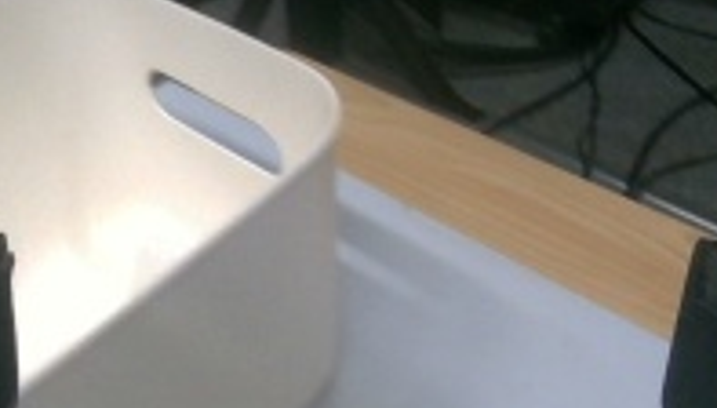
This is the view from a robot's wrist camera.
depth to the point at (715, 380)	8.9 cm
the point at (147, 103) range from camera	35.7 cm
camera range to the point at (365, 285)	39.5 cm
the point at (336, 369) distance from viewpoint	35.8 cm
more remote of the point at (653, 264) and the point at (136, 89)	The point at (653, 264)
